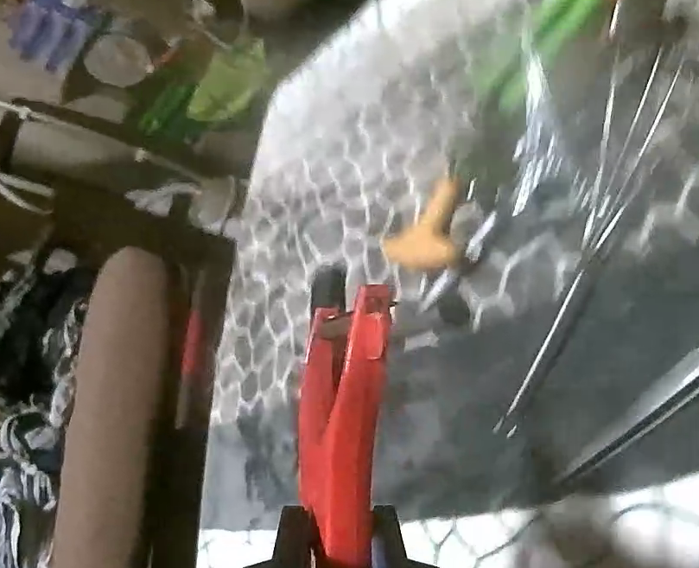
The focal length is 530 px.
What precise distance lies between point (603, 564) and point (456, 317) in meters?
0.15

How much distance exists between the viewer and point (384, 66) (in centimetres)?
44.1

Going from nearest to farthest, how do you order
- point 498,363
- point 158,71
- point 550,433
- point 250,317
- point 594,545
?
point 594,545
point 550,433
point 498,363
point 250,317
point 158,71

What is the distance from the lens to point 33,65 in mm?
1579

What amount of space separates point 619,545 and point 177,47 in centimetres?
144.1

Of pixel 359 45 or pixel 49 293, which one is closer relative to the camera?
pixel 359 45

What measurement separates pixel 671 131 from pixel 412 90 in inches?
8.65

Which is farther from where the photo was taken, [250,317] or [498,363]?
[250,317]

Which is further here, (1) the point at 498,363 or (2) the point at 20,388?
(2) the point at 20,388

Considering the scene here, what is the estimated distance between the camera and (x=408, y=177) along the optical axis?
36.4cm

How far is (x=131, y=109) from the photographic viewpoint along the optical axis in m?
1.74

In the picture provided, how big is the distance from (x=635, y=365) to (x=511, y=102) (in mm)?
161

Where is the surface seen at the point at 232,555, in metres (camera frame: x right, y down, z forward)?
(-0.093, 0.211, 0.373)

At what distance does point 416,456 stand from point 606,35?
24.5 centimetres

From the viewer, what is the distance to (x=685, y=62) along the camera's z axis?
0.22 meters

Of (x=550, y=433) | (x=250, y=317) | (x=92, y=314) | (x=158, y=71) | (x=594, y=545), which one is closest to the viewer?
(x=594, y=545)

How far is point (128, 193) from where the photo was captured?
1461 mm

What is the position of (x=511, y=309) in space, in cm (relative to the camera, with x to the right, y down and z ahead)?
(8.2, 1.1, 26.2)

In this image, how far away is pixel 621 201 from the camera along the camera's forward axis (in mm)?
231

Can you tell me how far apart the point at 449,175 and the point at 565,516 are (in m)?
0.20

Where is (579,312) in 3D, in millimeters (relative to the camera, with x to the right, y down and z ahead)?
(106, 10, 230)

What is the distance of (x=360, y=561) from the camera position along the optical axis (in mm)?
100

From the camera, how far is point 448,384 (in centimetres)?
27.6
